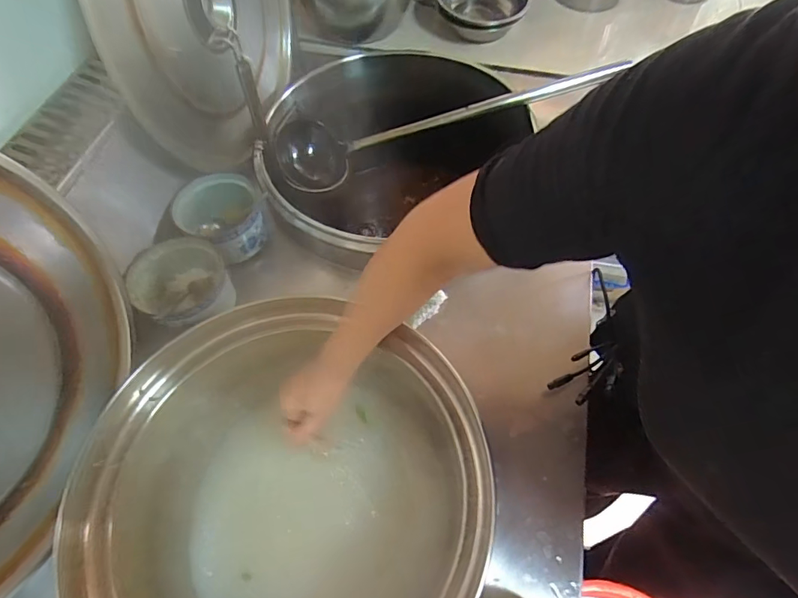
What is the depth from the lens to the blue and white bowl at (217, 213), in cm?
69.1
